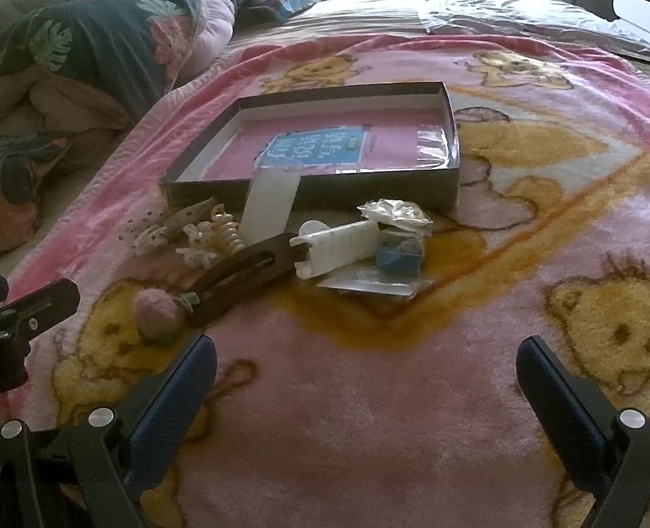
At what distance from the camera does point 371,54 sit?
0.66 meters

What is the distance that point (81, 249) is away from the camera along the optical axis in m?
0.37

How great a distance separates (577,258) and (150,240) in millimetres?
382

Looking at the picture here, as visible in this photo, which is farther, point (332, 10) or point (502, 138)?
point (332, 10)

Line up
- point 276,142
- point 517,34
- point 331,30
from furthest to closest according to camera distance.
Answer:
point 331,30 → point 517,34 → point 276,142

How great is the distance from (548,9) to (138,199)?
146.8 centimetres

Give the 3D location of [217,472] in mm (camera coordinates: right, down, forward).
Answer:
(-65, 121, 185)

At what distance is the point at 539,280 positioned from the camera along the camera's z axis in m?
0.23

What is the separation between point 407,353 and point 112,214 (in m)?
0.40

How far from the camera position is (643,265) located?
21.3 cm

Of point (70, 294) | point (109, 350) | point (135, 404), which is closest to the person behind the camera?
point (135, 404)

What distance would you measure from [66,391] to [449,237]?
34.4cm

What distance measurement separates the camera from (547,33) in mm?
655

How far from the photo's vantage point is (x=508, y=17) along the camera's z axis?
2.689 feet

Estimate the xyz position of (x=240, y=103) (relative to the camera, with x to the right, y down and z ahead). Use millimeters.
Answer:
(-130, -235, 505)

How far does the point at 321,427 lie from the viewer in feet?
0.64

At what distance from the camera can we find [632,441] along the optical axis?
50 mm

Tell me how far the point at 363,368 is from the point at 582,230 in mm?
214

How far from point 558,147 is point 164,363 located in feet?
1.44

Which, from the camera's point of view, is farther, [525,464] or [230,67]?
[230,67]

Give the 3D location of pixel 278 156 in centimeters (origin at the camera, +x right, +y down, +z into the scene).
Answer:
(-5.5, -12.2, 41.4)

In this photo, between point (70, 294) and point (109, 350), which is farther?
point (109, 350)

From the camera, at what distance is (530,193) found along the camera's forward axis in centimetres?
30.1
